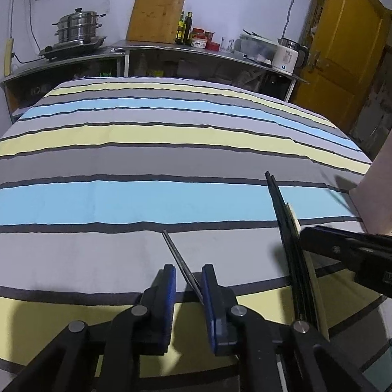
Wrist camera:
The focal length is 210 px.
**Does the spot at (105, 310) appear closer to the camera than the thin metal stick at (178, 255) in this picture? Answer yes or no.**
Yes

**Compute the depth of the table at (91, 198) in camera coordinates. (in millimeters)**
Close to 150 millimeters.

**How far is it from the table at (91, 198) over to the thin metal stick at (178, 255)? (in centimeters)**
I get 8.4 centimeters.

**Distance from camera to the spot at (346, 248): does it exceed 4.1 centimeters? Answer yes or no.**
Yes

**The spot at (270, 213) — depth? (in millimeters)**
The camera is 176 millimeters from the spot at (270, 213).

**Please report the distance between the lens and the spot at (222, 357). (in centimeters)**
Estimated at 9.0 centimeters.

